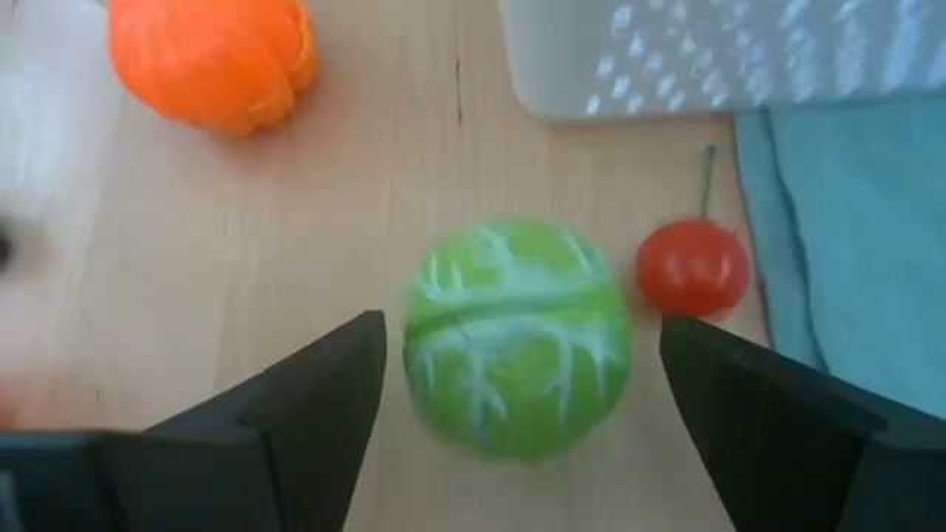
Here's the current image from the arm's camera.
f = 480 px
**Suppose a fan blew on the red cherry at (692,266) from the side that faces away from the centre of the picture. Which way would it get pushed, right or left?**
Left

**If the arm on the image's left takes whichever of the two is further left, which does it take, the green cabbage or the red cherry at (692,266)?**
The green cabbage

